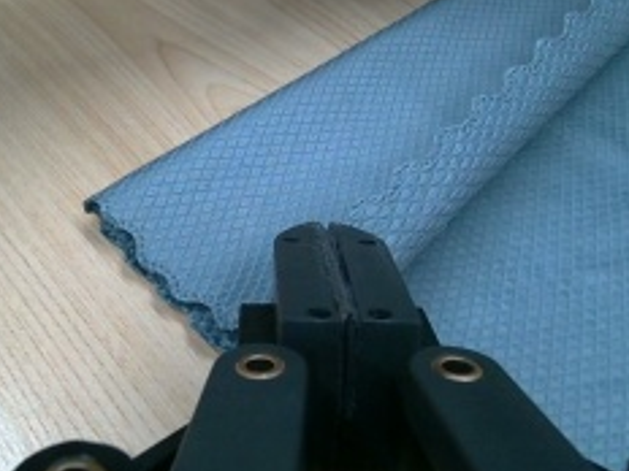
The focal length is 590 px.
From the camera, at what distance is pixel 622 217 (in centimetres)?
16.4

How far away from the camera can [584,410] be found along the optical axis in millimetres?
130

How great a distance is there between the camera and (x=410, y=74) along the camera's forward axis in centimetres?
19.0

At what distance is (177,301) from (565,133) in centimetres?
12.7

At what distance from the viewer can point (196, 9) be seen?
221mm

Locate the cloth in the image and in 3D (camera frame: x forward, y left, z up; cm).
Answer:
[581, 198], at (16.8, -7.3, 1.0)

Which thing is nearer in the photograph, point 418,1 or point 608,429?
point 608,429

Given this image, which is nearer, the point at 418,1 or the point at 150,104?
the point at 150,104

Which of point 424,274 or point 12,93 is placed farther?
point 12,93

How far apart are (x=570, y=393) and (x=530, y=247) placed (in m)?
0.040

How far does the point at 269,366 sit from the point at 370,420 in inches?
0.67

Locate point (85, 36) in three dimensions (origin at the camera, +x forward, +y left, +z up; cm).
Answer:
(20.8, 8.2, 7.1)

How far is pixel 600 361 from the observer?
0.450 ft

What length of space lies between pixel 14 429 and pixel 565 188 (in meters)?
0.153

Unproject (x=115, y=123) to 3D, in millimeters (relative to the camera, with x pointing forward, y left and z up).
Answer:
(181, 62, 35)

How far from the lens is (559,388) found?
0.133 meters

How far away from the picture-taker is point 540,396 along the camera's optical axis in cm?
12.9

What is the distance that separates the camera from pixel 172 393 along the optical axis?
0.420 feet
